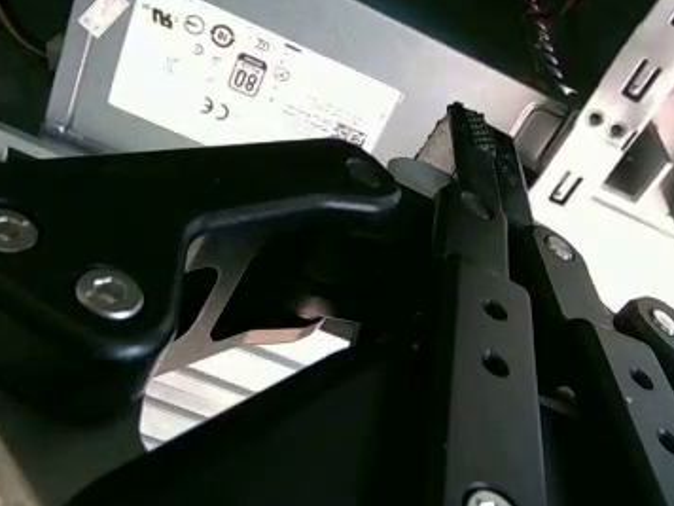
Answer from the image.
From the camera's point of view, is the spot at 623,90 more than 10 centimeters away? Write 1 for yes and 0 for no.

1

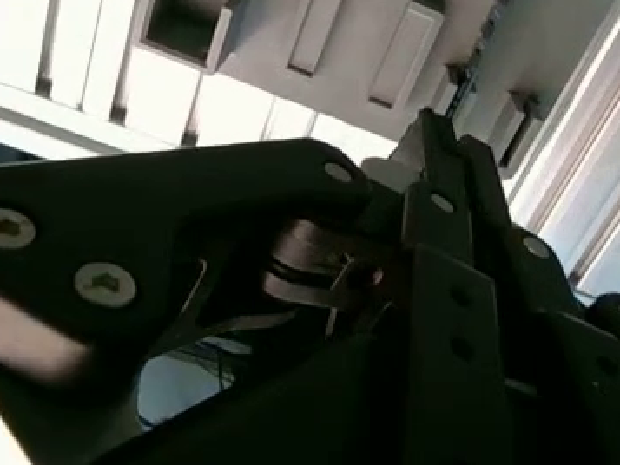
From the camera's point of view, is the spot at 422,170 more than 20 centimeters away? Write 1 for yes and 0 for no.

0

